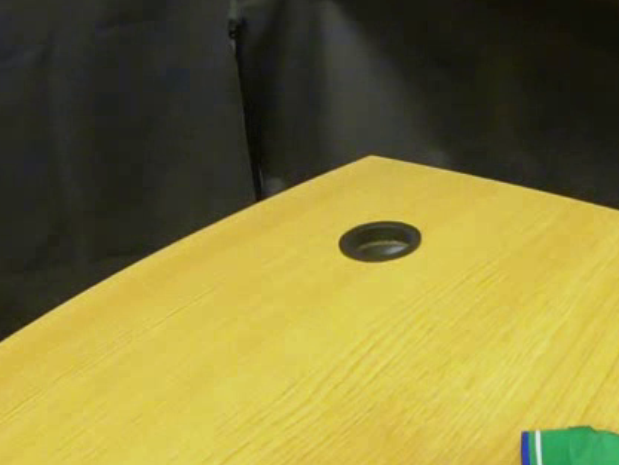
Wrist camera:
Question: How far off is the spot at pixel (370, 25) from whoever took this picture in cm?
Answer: 44.5 centimetres.

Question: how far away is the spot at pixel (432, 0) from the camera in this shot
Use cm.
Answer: 38.4 centimetres.

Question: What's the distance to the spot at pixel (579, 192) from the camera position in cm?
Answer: 32.1 centimetres.

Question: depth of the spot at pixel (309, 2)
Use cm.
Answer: 49.9 centimetres.

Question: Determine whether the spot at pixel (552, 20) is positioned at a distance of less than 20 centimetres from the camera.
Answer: Nope.

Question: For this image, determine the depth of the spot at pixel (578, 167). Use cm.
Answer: 31.6 centimetres.

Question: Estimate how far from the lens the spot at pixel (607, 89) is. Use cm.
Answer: 27.9 centimetres.

